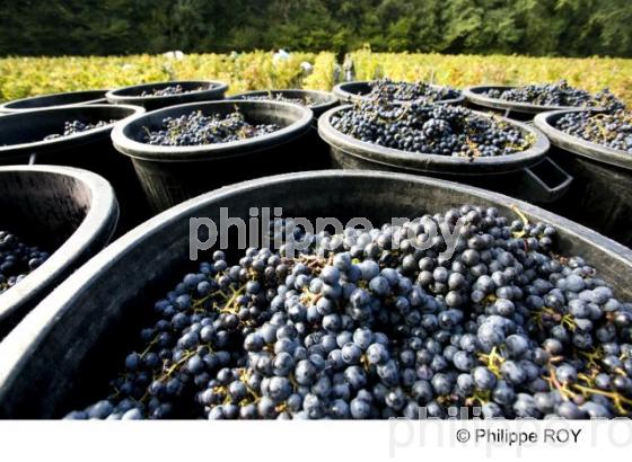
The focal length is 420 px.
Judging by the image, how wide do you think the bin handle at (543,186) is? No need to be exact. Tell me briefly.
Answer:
The true width of the bin handle at (543,186) is 11cm.
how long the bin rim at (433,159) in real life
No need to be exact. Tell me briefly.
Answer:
Taking its longest dimension, the bin rim at (433,159) measures about 49cm.
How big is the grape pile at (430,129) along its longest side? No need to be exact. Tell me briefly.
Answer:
The actual length of the grape pile at (430,129) is close to 54cm.
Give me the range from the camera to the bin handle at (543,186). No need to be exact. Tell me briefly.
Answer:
In this image, the depth of the bin handle at (543,186) is roughly 97cm.
